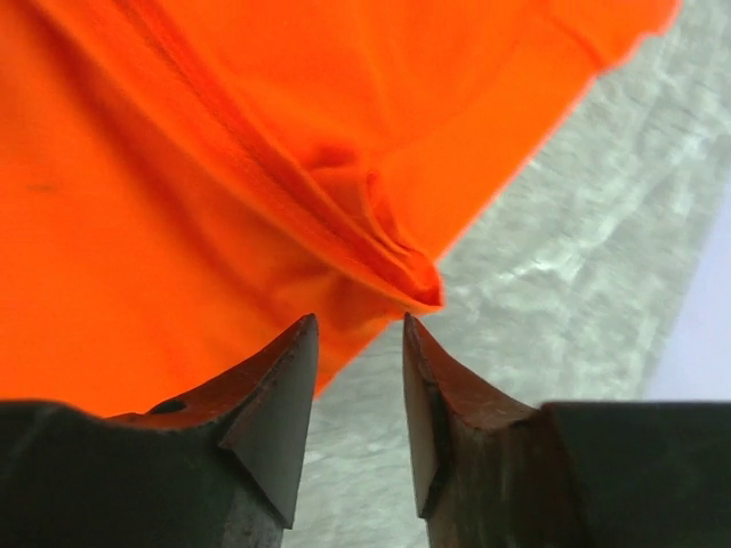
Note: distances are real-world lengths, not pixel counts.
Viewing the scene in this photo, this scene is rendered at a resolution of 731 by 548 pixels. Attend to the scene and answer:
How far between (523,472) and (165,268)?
0.15 m

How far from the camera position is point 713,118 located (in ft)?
1.17

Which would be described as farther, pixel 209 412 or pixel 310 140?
pixel 310 140

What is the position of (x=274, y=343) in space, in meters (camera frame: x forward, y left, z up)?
(0.118, 0.026, -0.019)

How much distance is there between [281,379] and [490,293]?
0.20 metres

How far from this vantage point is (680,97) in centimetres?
32.6

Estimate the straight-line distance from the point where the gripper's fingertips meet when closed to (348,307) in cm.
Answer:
4.7

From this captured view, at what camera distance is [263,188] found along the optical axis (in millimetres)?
159

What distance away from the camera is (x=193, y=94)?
14.5 cm

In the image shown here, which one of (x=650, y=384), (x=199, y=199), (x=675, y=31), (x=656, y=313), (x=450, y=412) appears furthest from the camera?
(x=650, y=384)

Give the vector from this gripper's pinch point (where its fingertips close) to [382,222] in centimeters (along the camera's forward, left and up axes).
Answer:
(2.8, -0.8, 3.8)

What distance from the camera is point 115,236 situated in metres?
0.15

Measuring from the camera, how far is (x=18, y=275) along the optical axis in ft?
0.45

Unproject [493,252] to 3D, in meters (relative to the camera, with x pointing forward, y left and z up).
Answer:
(0.265, -0.070, 0.011)

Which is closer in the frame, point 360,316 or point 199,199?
point 199,199

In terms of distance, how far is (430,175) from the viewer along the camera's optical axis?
0.21m

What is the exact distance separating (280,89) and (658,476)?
0.15 meters

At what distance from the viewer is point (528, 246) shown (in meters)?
0.28

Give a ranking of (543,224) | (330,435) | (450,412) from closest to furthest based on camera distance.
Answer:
1. (450,412)
2. (330,435)
3. (543,224)

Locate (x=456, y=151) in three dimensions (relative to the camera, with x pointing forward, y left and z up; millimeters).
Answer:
(215, -39, 58)

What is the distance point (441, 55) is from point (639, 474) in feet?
0.65

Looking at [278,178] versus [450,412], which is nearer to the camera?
[450,412]

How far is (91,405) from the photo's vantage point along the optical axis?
15.7 cm

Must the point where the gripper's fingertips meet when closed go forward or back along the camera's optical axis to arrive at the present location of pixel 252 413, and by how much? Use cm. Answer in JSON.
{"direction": "back", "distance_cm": 7.6}

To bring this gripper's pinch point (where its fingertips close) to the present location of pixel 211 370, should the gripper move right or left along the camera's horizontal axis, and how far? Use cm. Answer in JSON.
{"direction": "left", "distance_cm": 5.8}

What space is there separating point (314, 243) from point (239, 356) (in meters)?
0.06

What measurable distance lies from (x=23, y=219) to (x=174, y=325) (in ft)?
0.19
